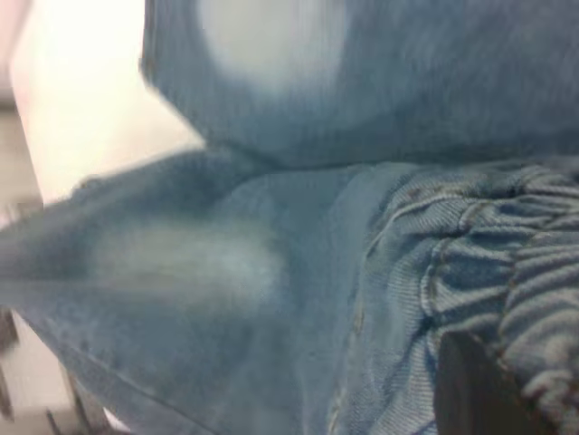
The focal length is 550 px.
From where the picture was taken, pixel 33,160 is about 81.7cm away.
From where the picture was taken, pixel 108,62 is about 56.8cm away.
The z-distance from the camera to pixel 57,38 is 65.5cm.
